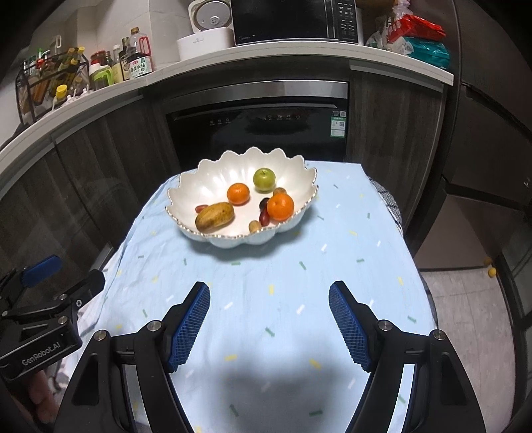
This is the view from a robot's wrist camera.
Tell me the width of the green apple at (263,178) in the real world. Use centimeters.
roughly 4.5 cm

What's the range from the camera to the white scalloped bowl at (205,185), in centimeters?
roughly 43.9 cm

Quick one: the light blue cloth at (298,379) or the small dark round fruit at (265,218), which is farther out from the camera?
the small dark round fruit

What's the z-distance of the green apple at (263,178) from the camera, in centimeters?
roughly 40.3 cm

